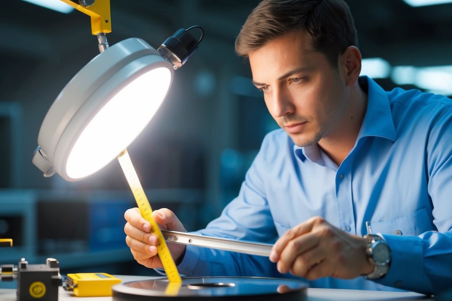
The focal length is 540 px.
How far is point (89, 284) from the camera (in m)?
1.03
